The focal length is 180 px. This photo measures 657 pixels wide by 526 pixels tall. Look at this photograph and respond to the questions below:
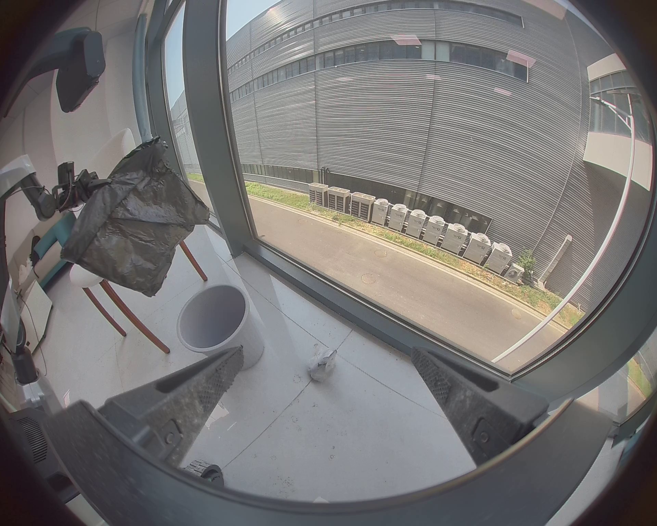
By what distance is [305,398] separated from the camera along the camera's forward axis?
18.58 inches

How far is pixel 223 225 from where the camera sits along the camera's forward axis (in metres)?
0.85

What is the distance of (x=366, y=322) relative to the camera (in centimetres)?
62.4

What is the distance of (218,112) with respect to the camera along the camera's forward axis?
0.56 m

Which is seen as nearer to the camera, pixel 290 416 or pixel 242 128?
pixel 290 416

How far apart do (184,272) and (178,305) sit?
0.27 m

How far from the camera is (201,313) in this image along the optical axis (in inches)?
18.97

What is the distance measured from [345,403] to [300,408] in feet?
0.45

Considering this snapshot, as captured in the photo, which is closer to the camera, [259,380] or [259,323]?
[259,380]

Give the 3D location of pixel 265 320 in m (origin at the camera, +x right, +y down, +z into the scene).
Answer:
(-0.251, 0.233, 0.689)

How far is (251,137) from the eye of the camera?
0.64 meters

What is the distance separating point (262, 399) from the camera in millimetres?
463

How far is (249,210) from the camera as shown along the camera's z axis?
0.93 metres

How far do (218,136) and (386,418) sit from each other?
1.26 m

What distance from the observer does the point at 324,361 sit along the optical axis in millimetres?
532

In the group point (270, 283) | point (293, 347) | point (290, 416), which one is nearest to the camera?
point (290, 416)

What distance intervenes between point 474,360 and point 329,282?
65.5cm

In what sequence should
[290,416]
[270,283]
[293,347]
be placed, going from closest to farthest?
[290,416] < [293,347] < [270,283]

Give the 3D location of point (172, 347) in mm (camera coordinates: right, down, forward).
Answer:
(-641, 349, 554)

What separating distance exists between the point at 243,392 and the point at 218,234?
44.61 inches

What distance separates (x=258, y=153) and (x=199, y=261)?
2.481 feet

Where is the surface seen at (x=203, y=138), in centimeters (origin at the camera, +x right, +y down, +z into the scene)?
(-53.8, -54.3, 57.8)

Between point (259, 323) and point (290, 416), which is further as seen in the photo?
point (259, 323)
